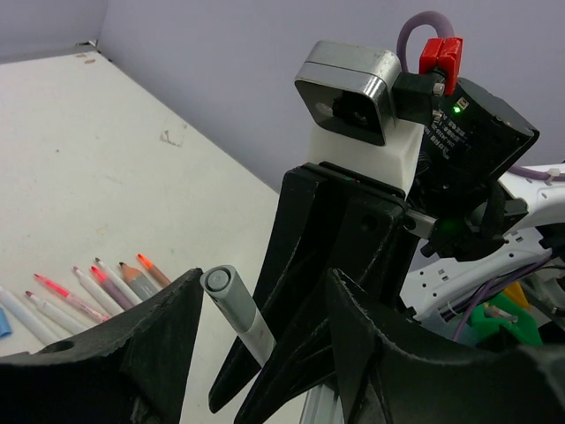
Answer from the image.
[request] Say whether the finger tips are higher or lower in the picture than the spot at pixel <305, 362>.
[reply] Higher
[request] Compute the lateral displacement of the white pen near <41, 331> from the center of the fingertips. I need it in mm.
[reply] Left by 248 mm
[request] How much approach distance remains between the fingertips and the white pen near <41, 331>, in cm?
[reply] ~6.7 cm
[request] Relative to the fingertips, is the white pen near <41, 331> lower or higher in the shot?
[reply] Lower
